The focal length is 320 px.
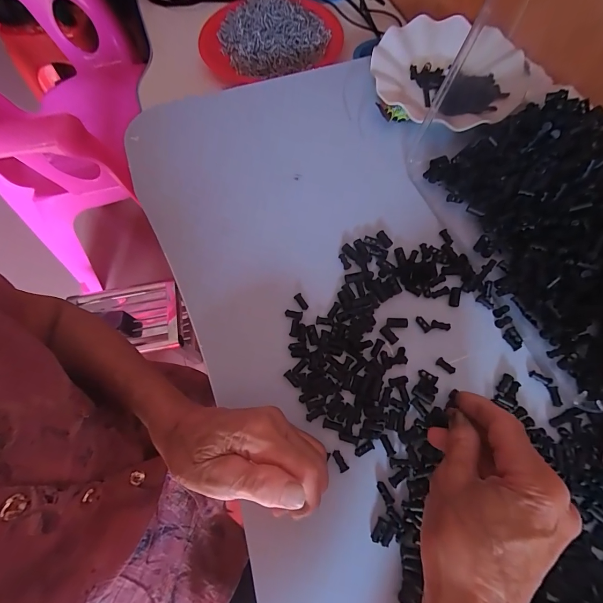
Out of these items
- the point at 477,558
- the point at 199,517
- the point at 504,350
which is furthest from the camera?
the point at 199,517

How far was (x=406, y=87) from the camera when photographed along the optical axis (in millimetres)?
413

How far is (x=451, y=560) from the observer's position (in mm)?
158

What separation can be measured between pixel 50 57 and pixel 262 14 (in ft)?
3.11

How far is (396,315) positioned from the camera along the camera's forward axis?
0.30 meters

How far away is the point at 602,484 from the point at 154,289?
0.90m

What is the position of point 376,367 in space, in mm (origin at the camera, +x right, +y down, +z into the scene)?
(67, 59, 288)

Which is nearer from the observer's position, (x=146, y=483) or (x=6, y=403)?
(x=6, y=403)

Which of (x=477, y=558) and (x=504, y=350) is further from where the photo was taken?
(x=504, y=350)

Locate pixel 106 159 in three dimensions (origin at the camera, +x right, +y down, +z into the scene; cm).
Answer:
(-36.2, -26.3, 60.1)

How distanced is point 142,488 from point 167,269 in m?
1.23

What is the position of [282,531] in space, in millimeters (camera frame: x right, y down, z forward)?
(-14, 176, 248)

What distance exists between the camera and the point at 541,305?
28.9 centimetres

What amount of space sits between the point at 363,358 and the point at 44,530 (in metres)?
0.25

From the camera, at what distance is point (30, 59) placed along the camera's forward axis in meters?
1.04

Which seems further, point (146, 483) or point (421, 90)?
point (421, 90)

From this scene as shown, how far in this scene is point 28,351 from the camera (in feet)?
0.73

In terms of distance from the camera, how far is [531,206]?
0.32m

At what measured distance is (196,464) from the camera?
0.695ft

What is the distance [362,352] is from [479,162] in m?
0.24

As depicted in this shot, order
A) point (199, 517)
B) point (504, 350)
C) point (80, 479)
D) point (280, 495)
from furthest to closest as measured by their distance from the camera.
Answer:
point (199, 517) → point (504, 350) → point (80, 479) → point (280, 495)

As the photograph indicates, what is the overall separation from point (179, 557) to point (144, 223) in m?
1.29

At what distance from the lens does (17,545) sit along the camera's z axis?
186 mm
